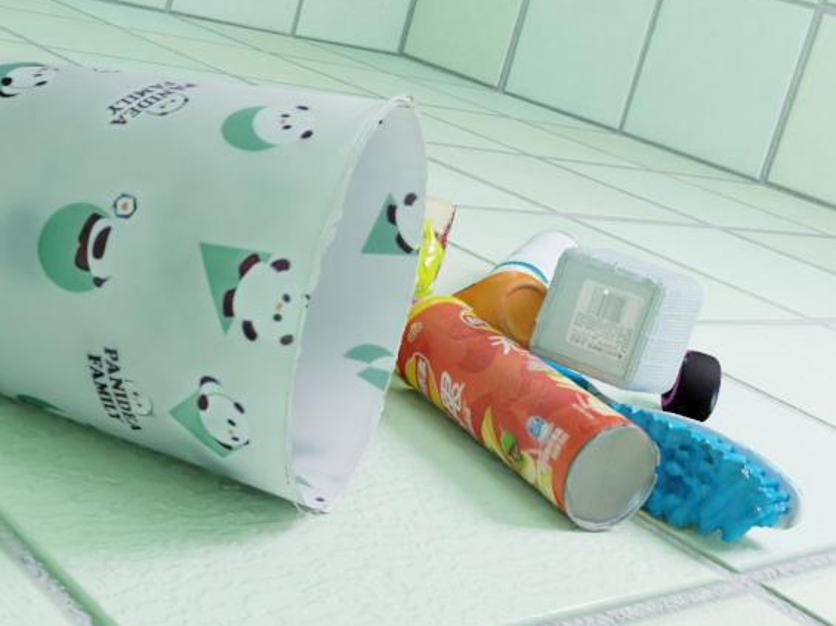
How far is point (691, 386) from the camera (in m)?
1.05
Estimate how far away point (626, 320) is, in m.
0.90
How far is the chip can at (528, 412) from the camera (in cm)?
88.6
